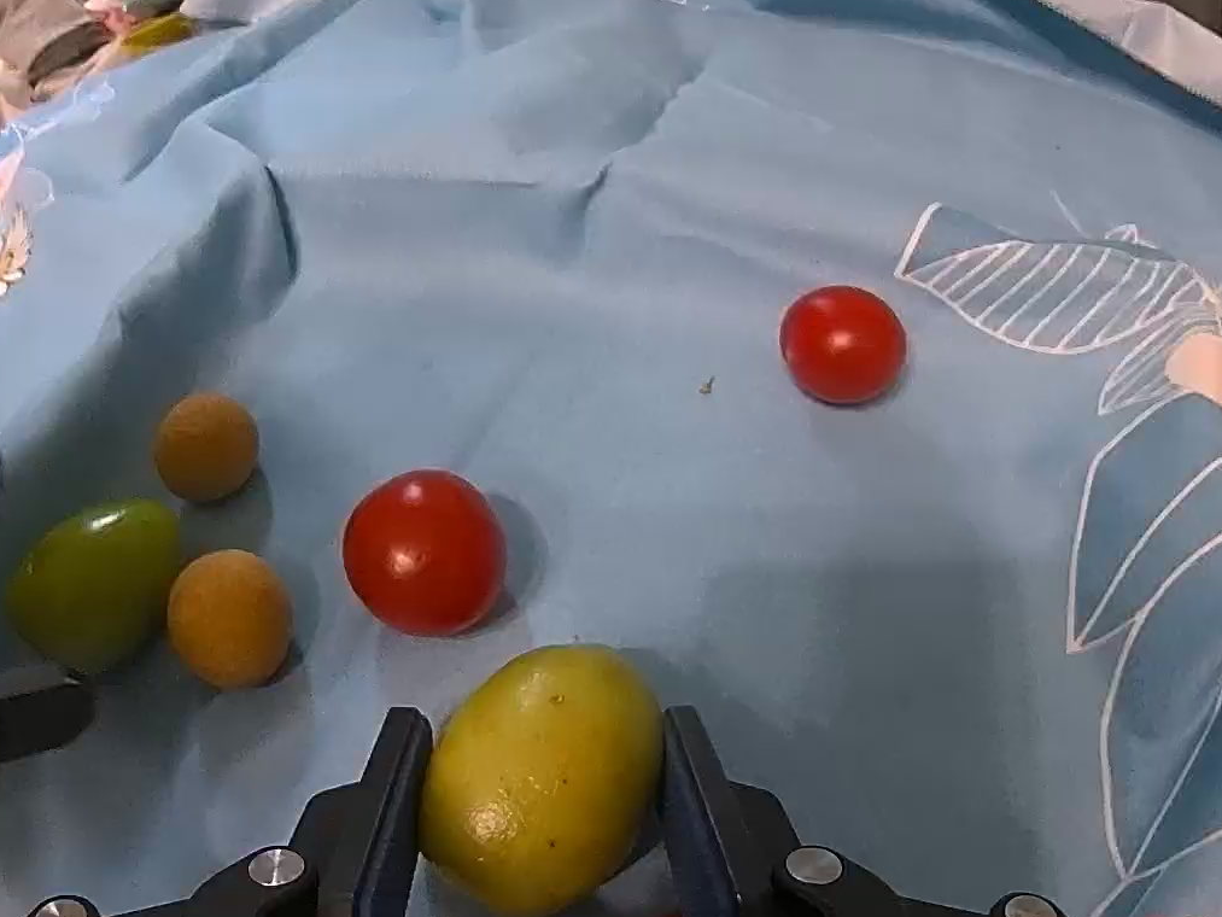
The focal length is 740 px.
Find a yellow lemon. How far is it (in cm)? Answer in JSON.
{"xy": [542, 783], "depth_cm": 9.8}
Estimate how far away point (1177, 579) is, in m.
0.11
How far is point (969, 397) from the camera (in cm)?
15.9
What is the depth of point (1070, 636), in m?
0.13
